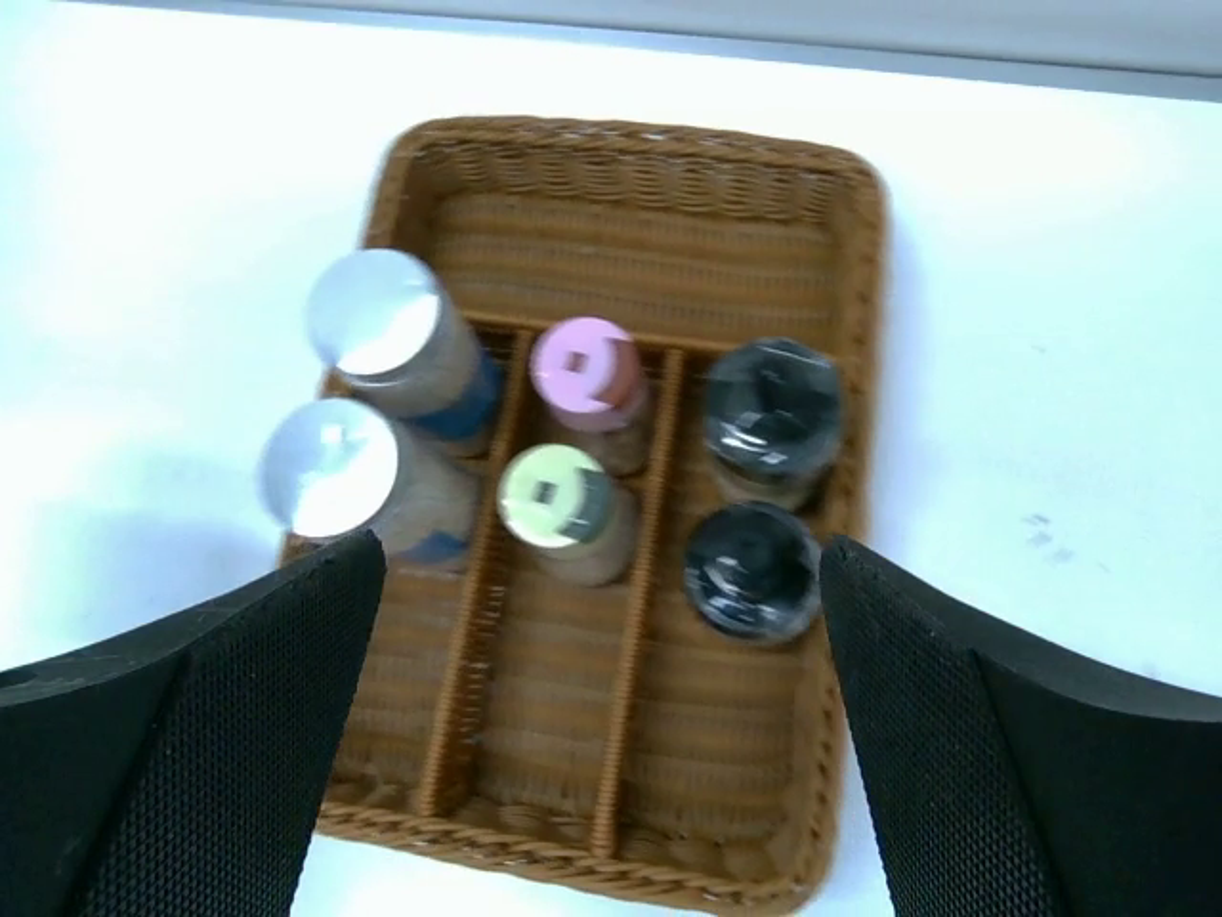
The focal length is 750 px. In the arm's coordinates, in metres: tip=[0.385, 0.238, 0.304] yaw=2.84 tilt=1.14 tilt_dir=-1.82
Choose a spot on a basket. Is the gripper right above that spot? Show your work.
Basket: pixel (548, 730)
Going straight down, the gripper lands at: (679, 619)
Offset right in the picture ≈ -0.072 m
Offset up in the picture ≈ -0.060 m
Picture right, in the arm's axes = (cos(yaw), sin(yaw)) = (cos(2.84), sin(2.84)) = (-0.955, 0.297)
Picture up, in the arm's axes = (-sin(yaw), cos(yaw)) = (-0.297, -0.955)
Move = offset right * picture right + offset up * picture up = -0.072 * (-0.955, 0.297) + (-0.060) * (-0.297, -0.955) = (0.087, 0.036) m
Goal = tip + move = (0.385, 0.238) + (0.087, 0.036) = (0.472, 0.274) m
Distance to move = sqrt(0.087^2 + 0.036^2) = 0.094 m
Lined up (within 0.02 m)? 0.094 >= 0.02, so no
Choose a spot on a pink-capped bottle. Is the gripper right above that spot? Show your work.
Pink-capped bottle: pixel (587, 373)
Going straight down, the gripper lands at: (679, 619)
Offset right in the picture ≈ -0.034 m
Offset up in the picture ≈ 0.103 m
Picture right, in the arm's axes = (cos(yaw), sin(yaw)) = (cos(2.84), sin(2.84)) = (-0.955, 0.297)
Picture up, in the arm's axes = (-sin(yaw), cos(yaw)) = (-0.297, -0.955)
Move = offset right * picture right + offset up * picture up = -0.034 * (-0.955, 0.297) + 0.103 * (-0.297, -0.955) = (0.002, -0.108) m
Goal = tip + move = (0.385, 0.238) + (0.002, -0.108) = (0.387, 0.130) m
Distance to move = sqrt(0.002^2 + (-0.108)^2) = 0.108 m
Lined up (within 0.02 m)? 0.108 >= 0.02, so no
